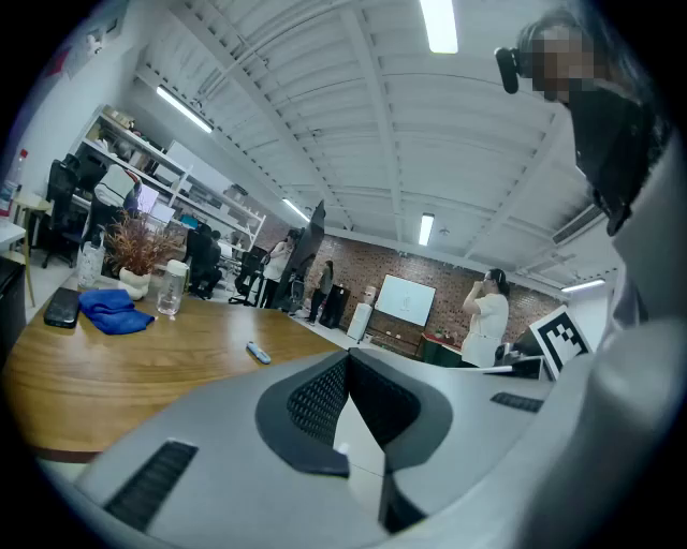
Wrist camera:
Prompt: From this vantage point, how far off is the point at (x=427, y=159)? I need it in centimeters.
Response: 169.4 centimeters

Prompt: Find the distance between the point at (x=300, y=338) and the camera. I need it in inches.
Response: 27.3 inches

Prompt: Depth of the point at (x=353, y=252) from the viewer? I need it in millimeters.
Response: 4361 millimeters

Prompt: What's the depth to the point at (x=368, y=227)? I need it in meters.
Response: 4.296 meters

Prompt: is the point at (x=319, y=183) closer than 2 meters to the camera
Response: nope

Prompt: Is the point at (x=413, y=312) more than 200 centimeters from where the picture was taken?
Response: yep

